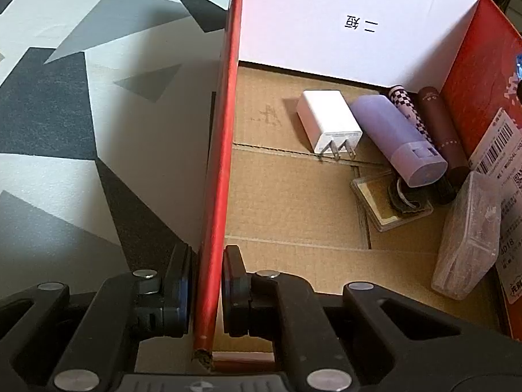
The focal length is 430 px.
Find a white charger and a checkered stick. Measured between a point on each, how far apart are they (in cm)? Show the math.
White charger: pixel (330, 121), depth ≈ 29.6 cm
Checkered stick: pixel (407, 110), depth ≈ 31.4 cm
Difference in the image plane ≈ 7.2 cm
Depth difference = 31.4 - 29.6 = 1.8 cm
Total distance = sqrt(difference in the image plane^2 + depth difference^2) = sqrt(7.2^2 + 1.8^2) = 7.4 cm
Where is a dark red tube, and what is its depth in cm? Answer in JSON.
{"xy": [444, 133], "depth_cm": 29.6}
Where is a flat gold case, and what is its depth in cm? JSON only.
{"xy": [393, 205], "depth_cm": 27.3}
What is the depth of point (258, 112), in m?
0.33
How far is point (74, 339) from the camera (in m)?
0.07
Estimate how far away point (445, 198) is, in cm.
26.9
